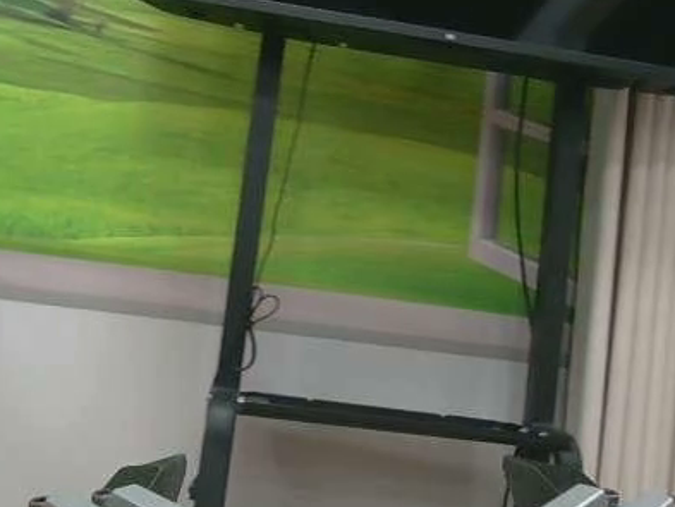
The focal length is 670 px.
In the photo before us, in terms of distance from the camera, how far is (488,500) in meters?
1.21

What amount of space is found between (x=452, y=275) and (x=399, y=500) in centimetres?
42.0

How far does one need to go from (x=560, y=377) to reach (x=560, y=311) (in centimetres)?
19.2

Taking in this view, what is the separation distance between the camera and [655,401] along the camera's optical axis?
1126 mm

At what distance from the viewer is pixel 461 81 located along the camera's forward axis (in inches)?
51.04

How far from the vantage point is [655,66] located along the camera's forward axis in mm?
1073

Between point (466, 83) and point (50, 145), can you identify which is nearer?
point (50, 145)

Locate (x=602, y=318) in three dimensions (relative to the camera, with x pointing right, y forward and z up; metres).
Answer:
(0.446, 1.148, -0.112)

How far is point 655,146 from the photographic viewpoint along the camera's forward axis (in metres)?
1.20

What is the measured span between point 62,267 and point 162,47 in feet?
1.40

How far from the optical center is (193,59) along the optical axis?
1.22m

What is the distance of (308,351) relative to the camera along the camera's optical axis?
119.1 cm

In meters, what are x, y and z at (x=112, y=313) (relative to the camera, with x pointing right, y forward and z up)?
(-0.389, 1.142, -0.105)

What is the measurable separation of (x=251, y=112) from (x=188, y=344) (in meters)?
0.41

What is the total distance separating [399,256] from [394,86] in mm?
315

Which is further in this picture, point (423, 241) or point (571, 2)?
point (423, 241)

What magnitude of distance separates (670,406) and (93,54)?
1.16 metres

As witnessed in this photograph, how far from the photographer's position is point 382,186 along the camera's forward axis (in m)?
1.25

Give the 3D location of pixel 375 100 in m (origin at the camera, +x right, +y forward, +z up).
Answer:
(0.067, 1.267, 0.277)

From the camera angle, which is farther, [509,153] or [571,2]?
[509,153]

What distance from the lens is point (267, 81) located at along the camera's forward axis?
1.11 metres
